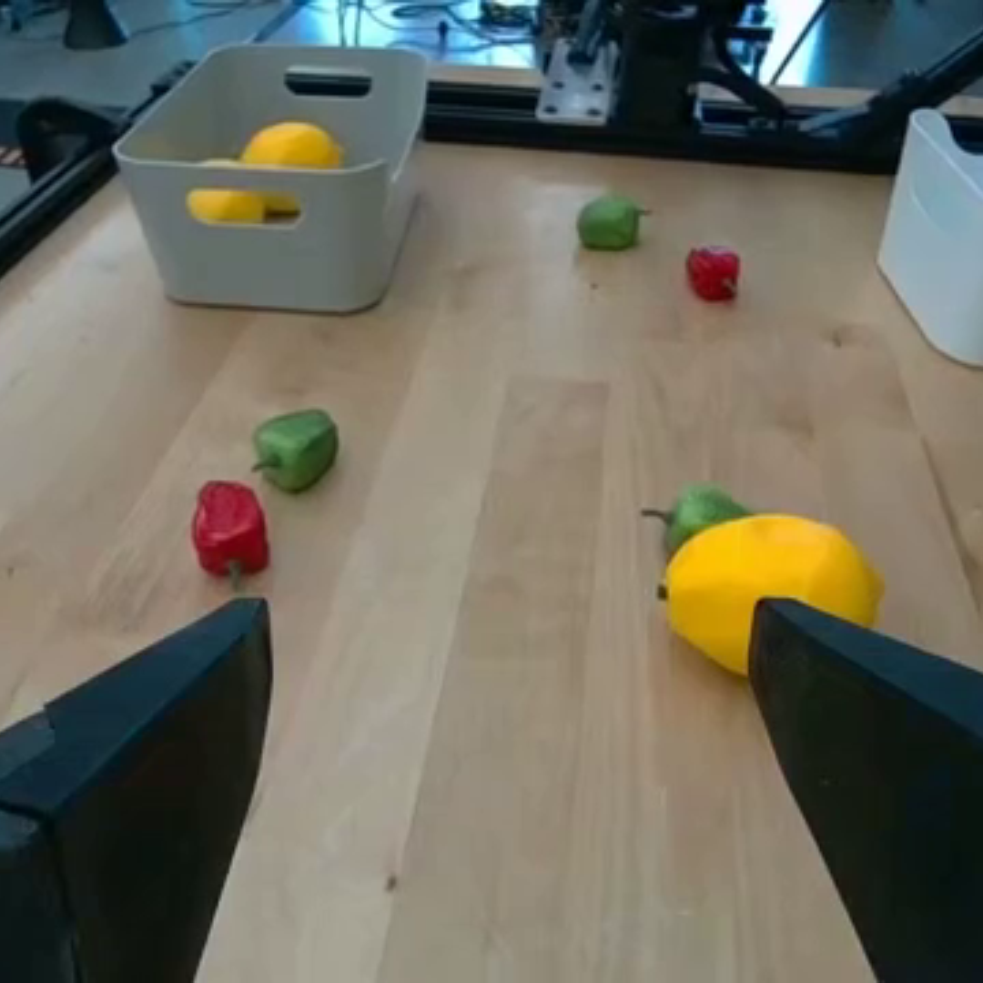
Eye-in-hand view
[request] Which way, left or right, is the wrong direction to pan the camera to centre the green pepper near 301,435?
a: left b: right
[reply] b
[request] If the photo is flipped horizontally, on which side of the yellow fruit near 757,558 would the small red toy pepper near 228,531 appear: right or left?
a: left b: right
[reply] b
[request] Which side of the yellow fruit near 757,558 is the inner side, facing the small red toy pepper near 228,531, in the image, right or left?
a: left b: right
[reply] a
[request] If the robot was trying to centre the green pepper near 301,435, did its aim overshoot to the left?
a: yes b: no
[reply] b
